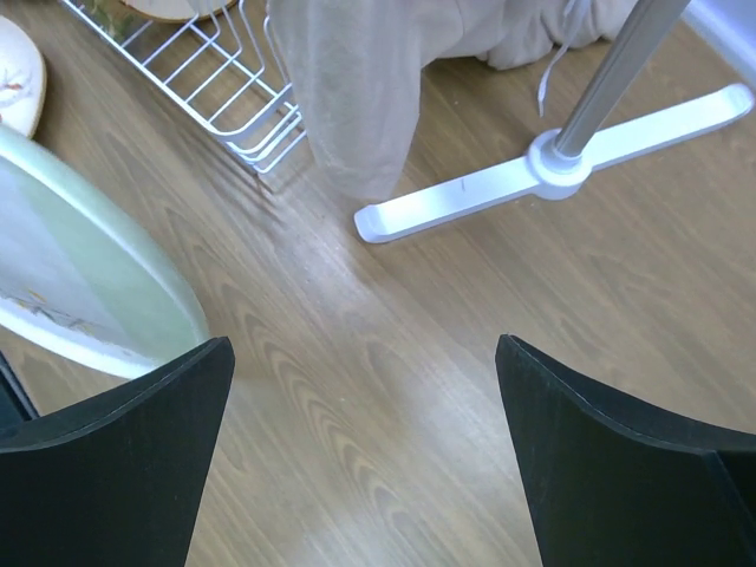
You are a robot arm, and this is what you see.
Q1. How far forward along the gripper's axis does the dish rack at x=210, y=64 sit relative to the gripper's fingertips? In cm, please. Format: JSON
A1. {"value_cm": 37.1}

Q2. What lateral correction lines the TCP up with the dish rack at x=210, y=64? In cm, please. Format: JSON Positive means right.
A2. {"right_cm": -15.6}

